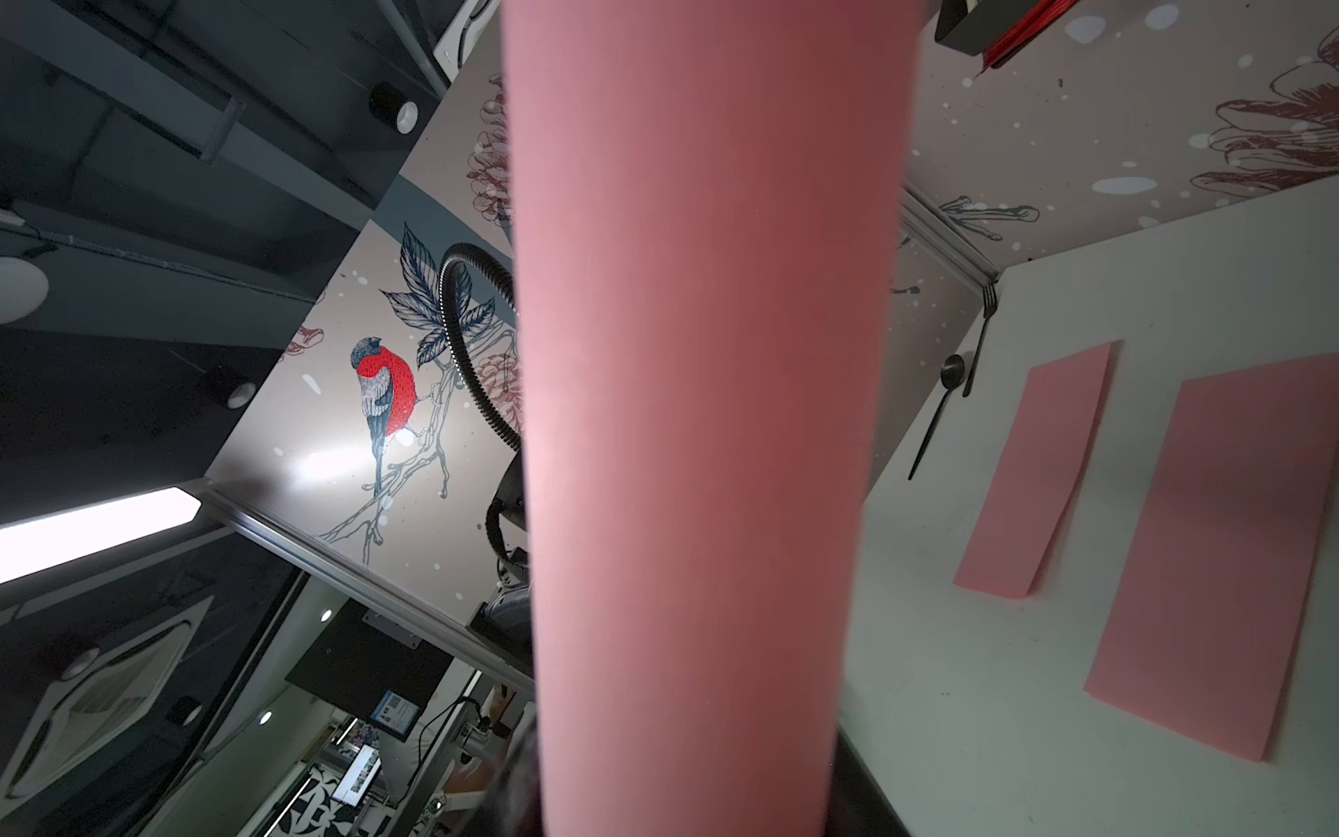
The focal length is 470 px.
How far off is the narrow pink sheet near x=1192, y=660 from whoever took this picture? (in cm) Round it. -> The narrow pink sheet near x=1192, y=660 appears at a camera distance of 35 cm.
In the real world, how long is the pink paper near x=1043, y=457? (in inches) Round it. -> Based on the photo, the length of the pink paper near x=1043, y=457 is estimated at 12 in.
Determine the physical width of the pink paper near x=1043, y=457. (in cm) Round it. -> Width-wise, the pink paper near x=1043, y=457 comes in at 9 cm.
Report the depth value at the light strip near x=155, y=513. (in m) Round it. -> The light strip near x=155, y=513 is at a depth of 0.63 m.
